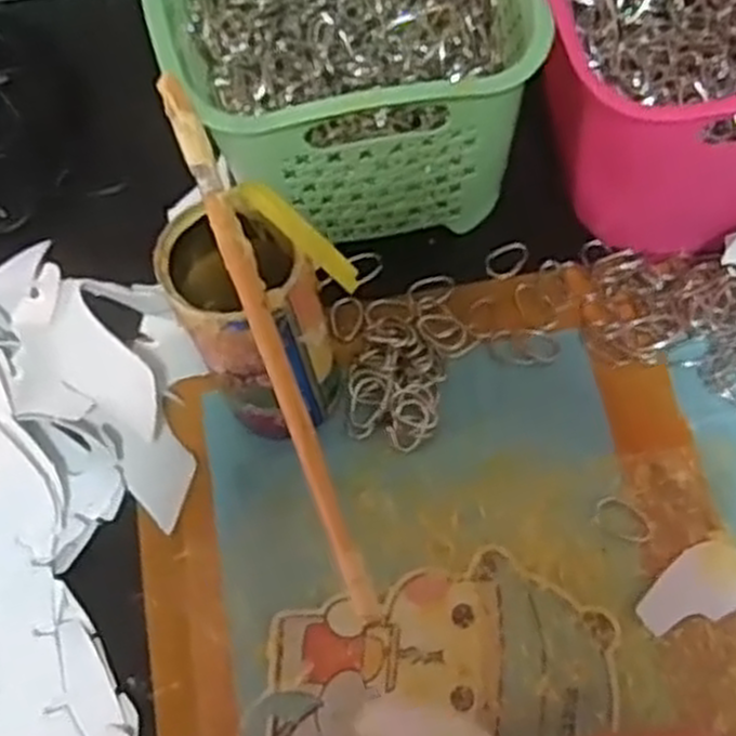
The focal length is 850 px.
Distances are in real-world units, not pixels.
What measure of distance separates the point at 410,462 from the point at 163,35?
0.790 ft

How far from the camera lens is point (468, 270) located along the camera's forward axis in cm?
54.3

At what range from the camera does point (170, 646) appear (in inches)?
16.94

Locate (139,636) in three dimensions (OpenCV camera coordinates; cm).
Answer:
(-11.8, 14.2, 43.5)

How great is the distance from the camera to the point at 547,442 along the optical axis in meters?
0.464

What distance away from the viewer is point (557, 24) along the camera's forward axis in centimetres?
44.8

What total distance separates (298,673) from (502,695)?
0.343 feet

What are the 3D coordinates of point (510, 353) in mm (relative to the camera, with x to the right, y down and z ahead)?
(83, -4, 492)

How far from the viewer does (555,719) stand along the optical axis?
38.8 cm

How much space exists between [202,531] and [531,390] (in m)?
0.199

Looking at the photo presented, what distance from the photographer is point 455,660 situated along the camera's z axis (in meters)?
0.407

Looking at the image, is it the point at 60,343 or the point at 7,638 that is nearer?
the point at 7,638

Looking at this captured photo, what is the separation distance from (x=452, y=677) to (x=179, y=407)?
0.215m

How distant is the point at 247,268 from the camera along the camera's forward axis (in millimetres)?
382

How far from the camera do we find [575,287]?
0.514 meters

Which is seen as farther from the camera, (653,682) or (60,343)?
(60,343)

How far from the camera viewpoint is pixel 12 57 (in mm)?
638

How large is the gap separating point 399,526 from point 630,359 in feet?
0.554

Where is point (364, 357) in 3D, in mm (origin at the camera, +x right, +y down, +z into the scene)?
(0, -1, 490)

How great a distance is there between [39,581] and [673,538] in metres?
0.327
